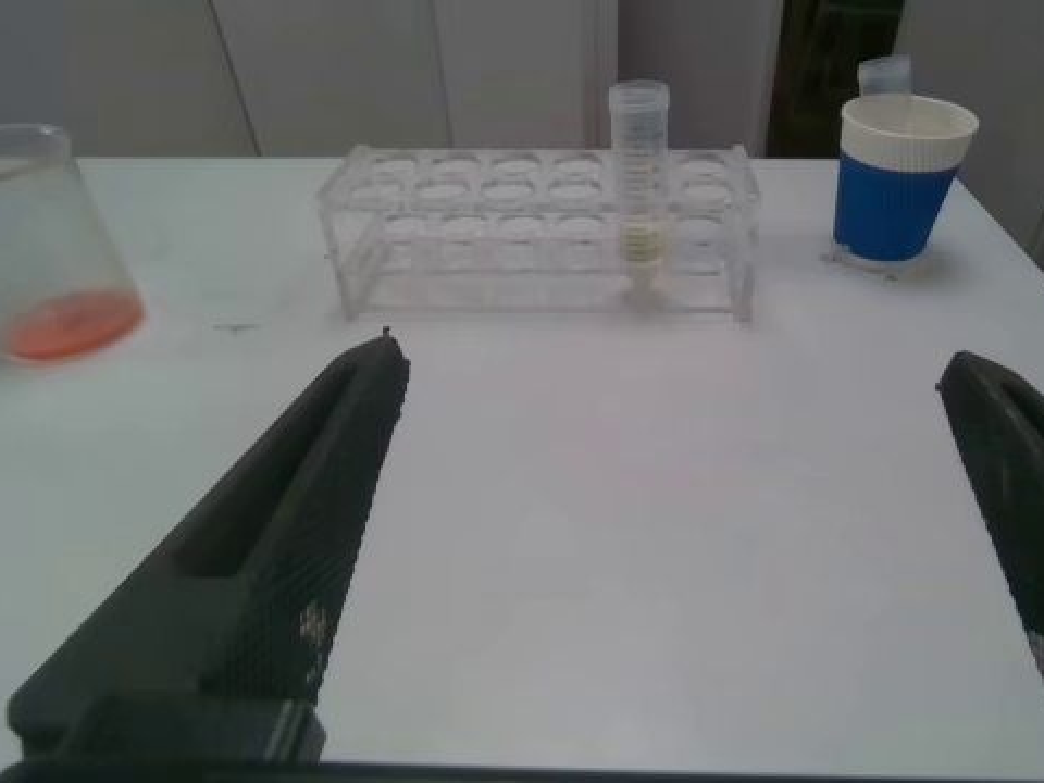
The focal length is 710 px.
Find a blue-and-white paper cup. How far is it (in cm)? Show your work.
Location: (877, 225)
Opposite edges: (900, 261), (911, 96)
Apparent span = sqrt((911 - 900)**2 + (261 - 96)**2) = 165 px
Actual span ~ 10.1 cm
Distance = focal length * actual span / apparent span = 710 * 10.1 / 165 = 43.5 cm
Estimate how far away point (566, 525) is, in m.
0.297
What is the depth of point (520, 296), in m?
0.420
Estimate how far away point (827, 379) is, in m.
0.372
